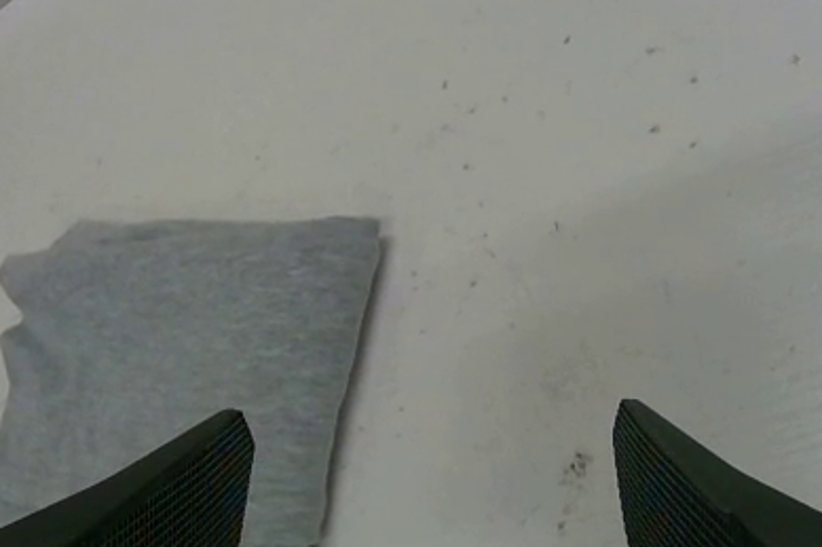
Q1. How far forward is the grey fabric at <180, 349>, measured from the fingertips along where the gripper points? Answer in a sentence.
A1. In the gripper's forward direction, the gap from the tips to the grey fabric at <180, 349> measures 12.2 centimeters.

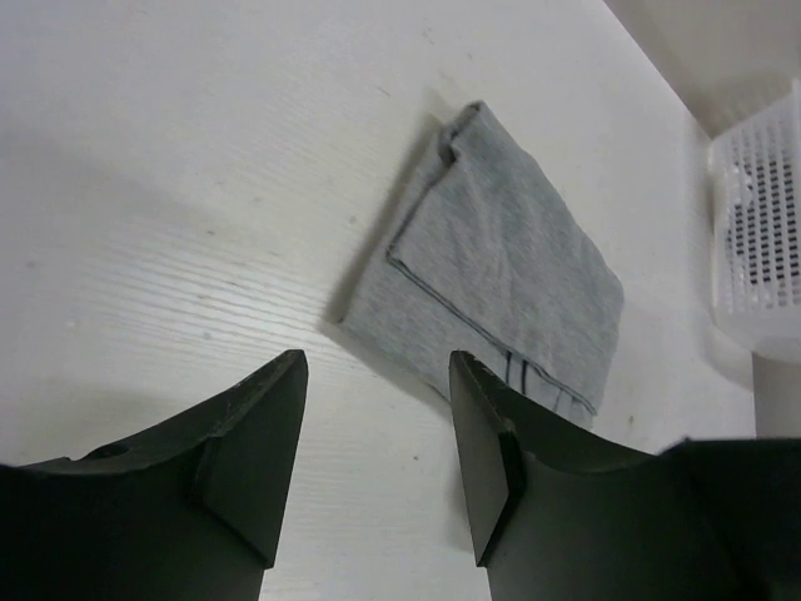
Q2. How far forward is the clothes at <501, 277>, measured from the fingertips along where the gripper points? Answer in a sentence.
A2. In the gripper's forward direction, the gap from the tips to the clothes at <501, 277> measures 13.3 centimeters.

